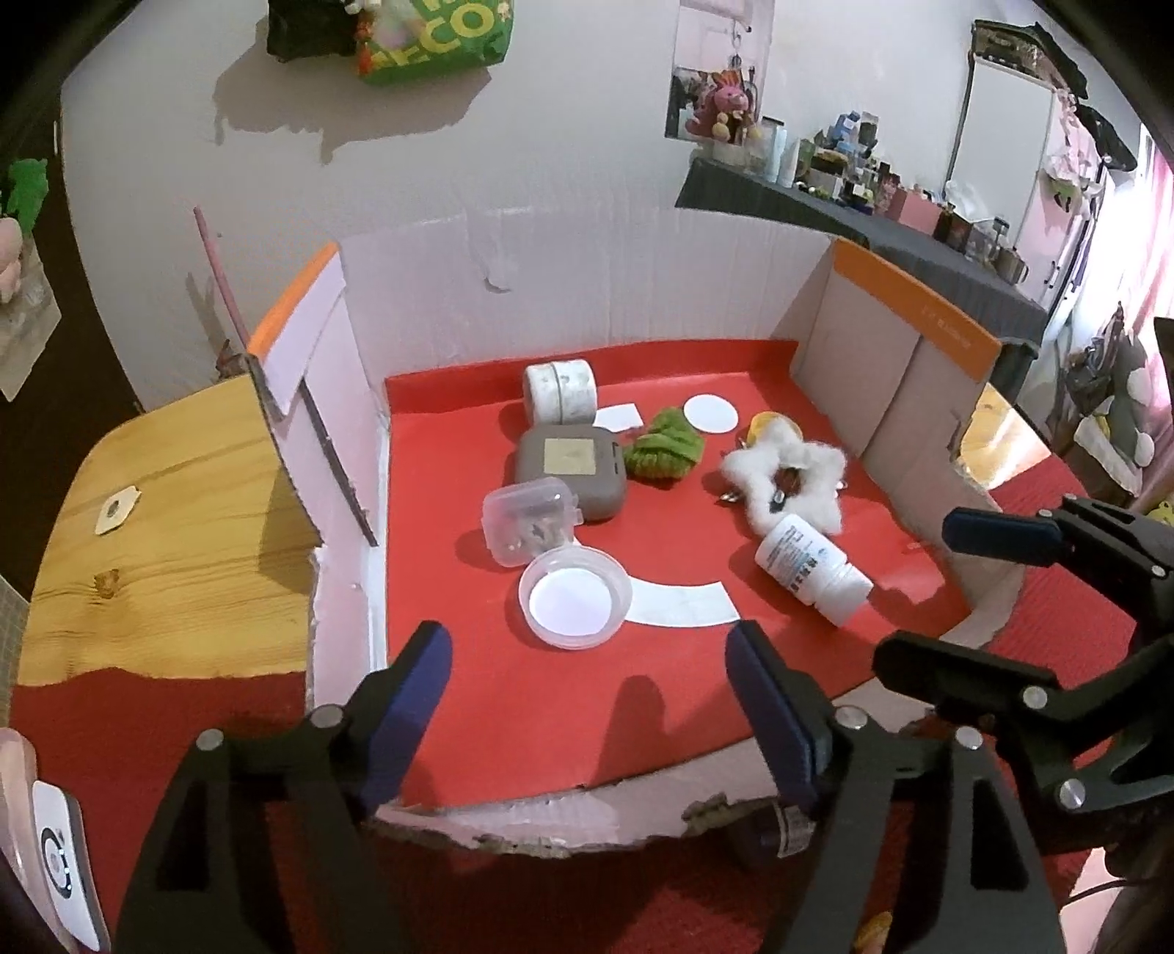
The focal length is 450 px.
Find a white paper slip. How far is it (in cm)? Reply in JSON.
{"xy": [679, 607], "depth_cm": 17.0}
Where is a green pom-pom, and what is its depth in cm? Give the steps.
Pixel: (670, 448)
Edge pixels: (638, 478), (691, 425)
Size in pixels = √((691 − 638)² + (478 − 425)²) = 75 px
Physical size ≈ 3.6 cm
Depth = focal length × physical size / size in pixels = 450 × 3.6 / 75 = 21.6 cm
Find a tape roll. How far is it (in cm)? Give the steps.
Pixel: (556, 389)
Edge pixels: (523, 393), (595, 390)
Size in pixels = √((595 − 523)² + (393 − 390)²) = 72 px
Physical size ≈ 3.5 cm
Depth = focal length × physical size / size in pixels = 450 × 3.5 / 72 = 21.9 cm
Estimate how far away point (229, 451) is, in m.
0.228
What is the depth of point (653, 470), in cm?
20.7
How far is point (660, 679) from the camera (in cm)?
15.0
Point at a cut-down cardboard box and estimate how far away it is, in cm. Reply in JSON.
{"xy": [890, 362], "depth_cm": 19.8}
